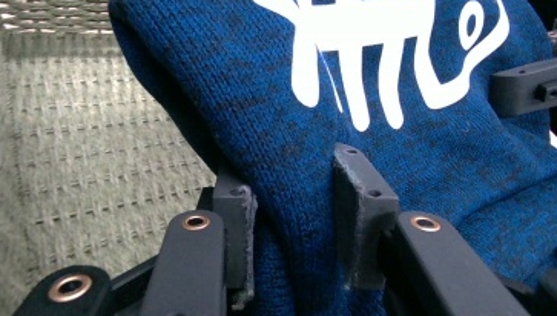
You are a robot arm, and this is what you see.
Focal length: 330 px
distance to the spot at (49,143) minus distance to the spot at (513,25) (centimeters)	7
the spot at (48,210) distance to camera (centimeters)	23
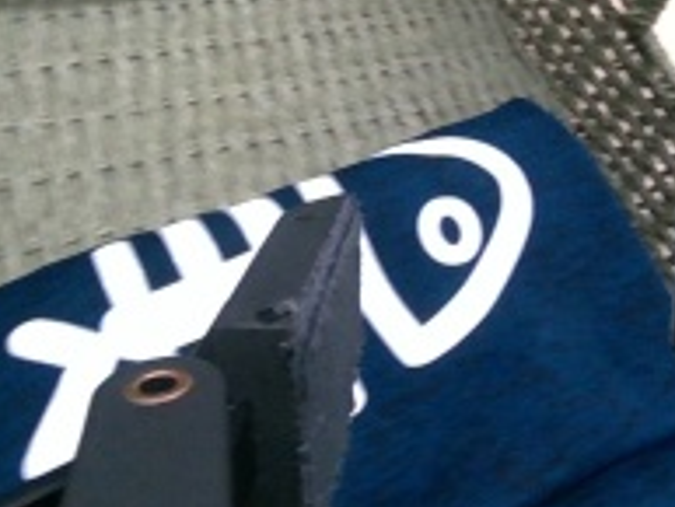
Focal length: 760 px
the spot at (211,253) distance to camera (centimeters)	21
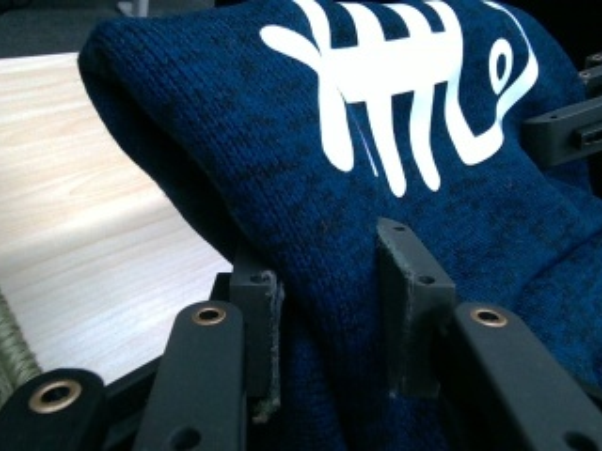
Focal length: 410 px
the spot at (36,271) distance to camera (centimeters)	26
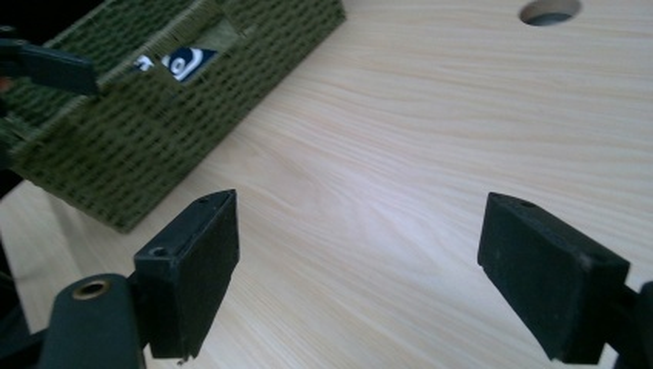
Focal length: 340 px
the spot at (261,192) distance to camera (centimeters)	31
